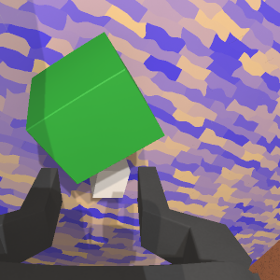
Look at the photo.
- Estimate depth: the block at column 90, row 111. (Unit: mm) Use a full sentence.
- Measured from the camera, the block at column 90, row 111 is 136 millimeters away.
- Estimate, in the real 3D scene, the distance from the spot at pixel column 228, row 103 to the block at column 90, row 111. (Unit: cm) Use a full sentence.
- The 3D distance between the spot at pixel column 228, row 103 and the block at column 90, row 111 comes to 13.0 centimeters.
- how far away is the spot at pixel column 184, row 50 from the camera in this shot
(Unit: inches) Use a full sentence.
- The estimated depth of the spot at pixel column 184, row 50 from the camera is 7.7 inches.
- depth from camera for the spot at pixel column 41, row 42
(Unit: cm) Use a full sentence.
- The spot at pixel column 41, row 42 appears at a camera distance of 16.8 centimeters.
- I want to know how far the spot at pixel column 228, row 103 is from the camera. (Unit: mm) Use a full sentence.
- From the lens, the spot at pixel column 228, row 103 is about 229 millimeters away.
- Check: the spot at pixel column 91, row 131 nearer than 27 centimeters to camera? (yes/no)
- yes
